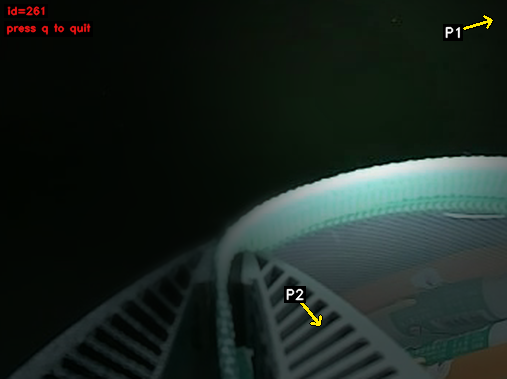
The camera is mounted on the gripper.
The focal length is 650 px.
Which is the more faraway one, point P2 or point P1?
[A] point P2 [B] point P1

[B]

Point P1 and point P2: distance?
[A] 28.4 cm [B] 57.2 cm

[A]

